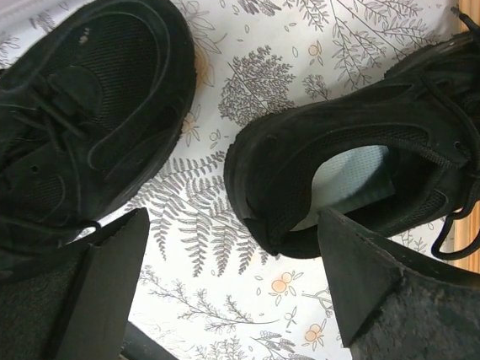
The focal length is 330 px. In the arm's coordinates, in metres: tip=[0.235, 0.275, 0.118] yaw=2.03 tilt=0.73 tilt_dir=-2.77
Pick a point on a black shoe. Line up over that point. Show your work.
Black shoe: pixel (77, 123)
Going straight down, the gripper lands at: (224, 182)
Offset right in the picture ~ -0.082 m
Offset up in the picture ~ 0.040 m
Picture right, in the arm's axes = (cos(yaw), sin(yaw)) = (cos(2.03), sin(2.03)) = (-0.443, 0.896)
Picture up, in the arm's axes = (-sin(yaw), cos(yaw)) = (-0.896, -0.443)
Move = offset right * picture right + offset up * picture up = -0.082 * (-0.443, 0.896) + 0.040 * (-0.896, -0.443) = (0.000, -0.091) m
Target = tip + move = (0.235, 0.275) + (0.000, -0.091) = (0.235, 0.184) m
Distance to move = sqrt(0.000**2 + (-0.091)**2) = 0.091 m
Lined up already (within 0.02 m)? 0.091 >= 0.02, so no
